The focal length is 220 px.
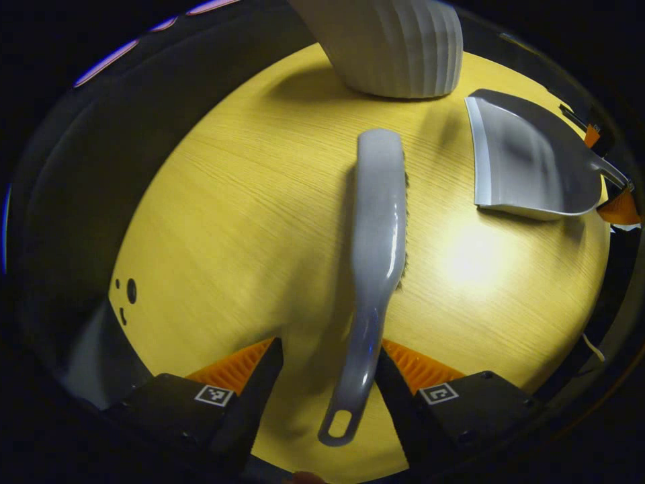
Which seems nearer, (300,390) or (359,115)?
(300,390)

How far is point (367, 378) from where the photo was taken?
0.090 m

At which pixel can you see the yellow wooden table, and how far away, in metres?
(230, 222), 0.210 metres

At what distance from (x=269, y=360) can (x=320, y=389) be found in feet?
0.252

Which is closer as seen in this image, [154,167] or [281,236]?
[281,236]

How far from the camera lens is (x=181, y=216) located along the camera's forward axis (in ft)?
0.780

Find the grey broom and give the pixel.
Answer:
[375,222]

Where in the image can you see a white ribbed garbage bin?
(394, 47)

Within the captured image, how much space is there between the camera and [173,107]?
0.799ft

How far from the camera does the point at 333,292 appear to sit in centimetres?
16.4

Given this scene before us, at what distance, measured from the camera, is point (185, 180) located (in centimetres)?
26.0

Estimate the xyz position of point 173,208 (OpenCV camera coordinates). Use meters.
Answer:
(-0.210, -0.054, 0.248)

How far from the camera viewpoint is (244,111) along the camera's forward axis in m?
0.281

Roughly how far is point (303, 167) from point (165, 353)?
31.3cm

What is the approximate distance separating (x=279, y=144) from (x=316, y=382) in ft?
0.917

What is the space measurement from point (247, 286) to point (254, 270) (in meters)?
0.018

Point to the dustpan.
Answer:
[527,164]

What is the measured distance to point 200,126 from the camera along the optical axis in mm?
307

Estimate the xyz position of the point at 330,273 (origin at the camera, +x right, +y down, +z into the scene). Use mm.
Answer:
(7, 28, 170)

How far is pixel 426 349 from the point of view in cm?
12.9

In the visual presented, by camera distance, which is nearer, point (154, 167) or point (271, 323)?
point (271, 323)
